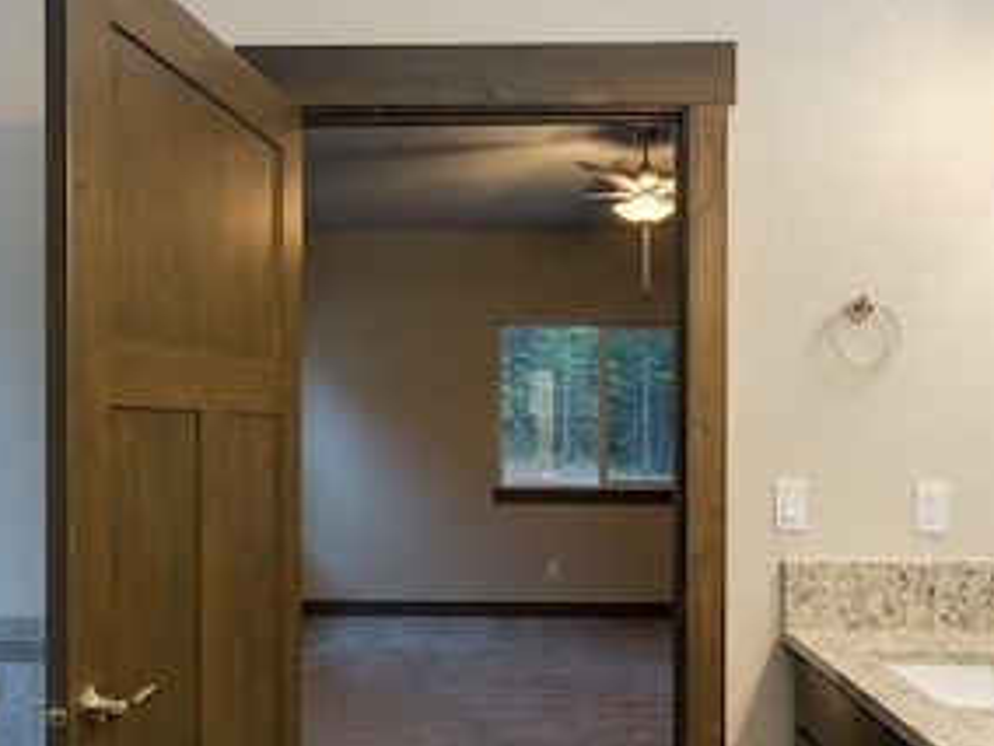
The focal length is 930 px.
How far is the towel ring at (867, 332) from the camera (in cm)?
208.6
